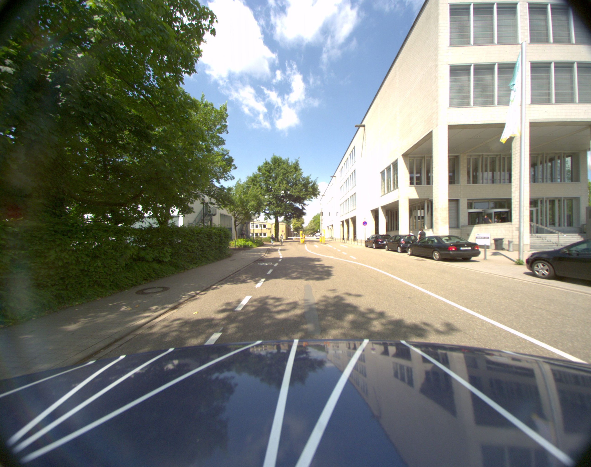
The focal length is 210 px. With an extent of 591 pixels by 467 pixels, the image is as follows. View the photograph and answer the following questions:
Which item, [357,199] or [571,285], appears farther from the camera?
[357,199]

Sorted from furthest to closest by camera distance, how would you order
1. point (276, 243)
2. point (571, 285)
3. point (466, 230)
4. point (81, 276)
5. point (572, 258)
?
point (276, 243) > point (466, 230) > point (571, 285) > point (572, 258) > point (81, 276)

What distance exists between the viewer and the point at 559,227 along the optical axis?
19.6 m

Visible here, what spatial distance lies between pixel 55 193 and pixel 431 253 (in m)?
16.0

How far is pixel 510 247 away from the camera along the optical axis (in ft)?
48.0

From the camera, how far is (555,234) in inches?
765

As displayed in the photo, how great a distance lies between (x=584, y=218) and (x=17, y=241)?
19.1 meters

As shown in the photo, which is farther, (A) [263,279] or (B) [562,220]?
(B) [562,220]

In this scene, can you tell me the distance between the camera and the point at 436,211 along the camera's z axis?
14.9 metres

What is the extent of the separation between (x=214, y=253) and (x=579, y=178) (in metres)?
32.6

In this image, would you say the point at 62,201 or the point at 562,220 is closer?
the point at 62,201

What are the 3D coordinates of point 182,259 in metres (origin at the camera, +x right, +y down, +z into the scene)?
(-4.94, 1.02, 8.99)

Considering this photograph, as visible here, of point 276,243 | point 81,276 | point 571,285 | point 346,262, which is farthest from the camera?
point 276,243

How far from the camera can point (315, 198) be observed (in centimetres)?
4610

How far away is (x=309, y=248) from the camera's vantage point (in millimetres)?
23915

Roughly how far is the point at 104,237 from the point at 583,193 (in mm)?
35010

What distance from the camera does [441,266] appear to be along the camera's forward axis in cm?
1042

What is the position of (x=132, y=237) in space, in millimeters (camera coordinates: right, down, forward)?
(-4861, 54, 6138)

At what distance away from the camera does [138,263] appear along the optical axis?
7502 millimetres

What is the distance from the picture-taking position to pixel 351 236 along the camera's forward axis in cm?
4159

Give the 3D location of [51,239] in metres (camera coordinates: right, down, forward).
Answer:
(-5.08, 0.08, 4.31)

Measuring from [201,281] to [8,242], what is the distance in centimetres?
452

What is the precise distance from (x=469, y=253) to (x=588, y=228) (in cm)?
479
